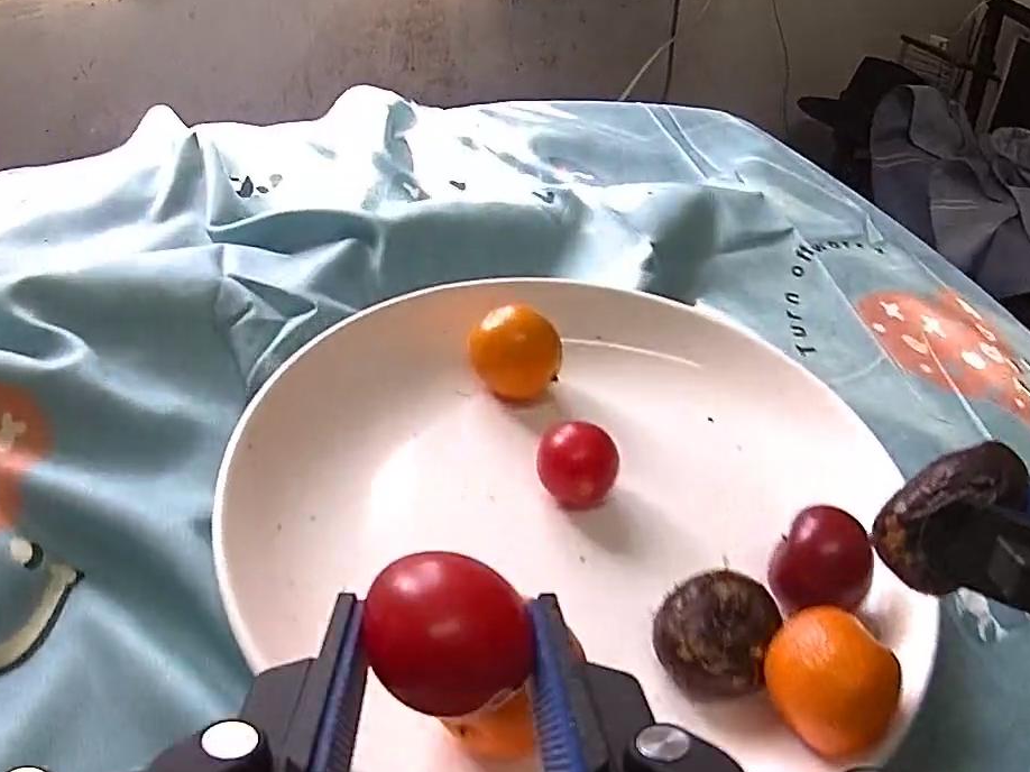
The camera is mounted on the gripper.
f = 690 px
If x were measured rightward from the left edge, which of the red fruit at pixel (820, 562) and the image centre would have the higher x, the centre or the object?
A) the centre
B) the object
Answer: B)
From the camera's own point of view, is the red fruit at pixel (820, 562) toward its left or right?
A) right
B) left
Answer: A)
